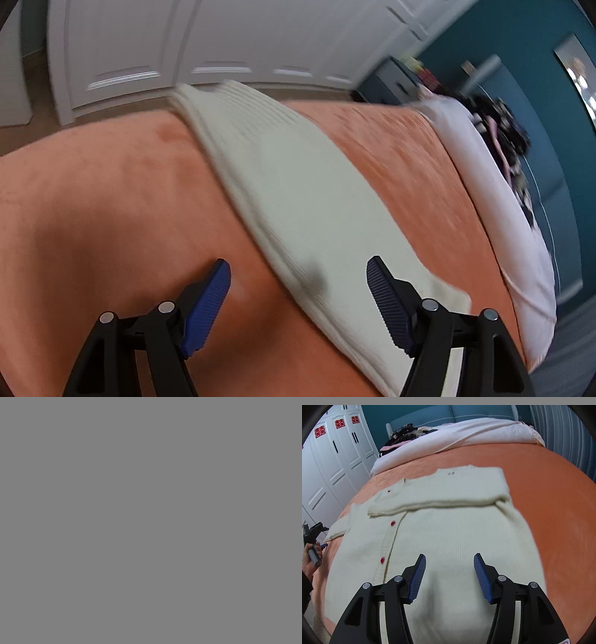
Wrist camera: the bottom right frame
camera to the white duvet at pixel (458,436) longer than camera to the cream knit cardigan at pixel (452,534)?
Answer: yes
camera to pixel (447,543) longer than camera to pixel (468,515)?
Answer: no
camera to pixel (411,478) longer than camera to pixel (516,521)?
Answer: yes
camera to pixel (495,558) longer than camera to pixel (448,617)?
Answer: yes
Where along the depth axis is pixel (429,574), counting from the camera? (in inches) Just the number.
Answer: 5.9
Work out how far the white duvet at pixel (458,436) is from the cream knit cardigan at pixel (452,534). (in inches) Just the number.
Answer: 31.3
